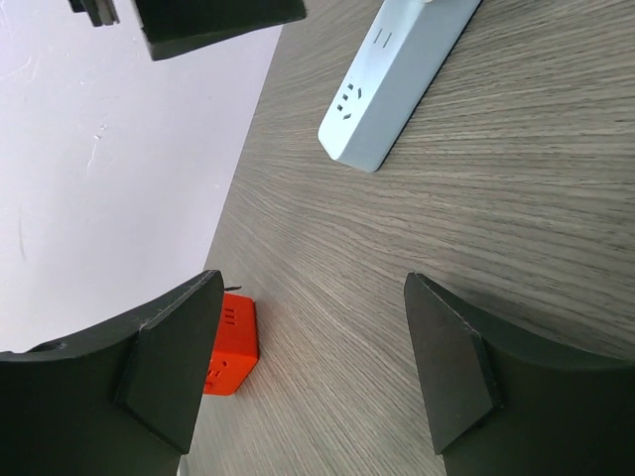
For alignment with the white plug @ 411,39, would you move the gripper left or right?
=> Right for the white plug @ 411,39.
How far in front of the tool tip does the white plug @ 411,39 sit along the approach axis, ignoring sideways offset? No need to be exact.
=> About 10 centimeters, forward only.
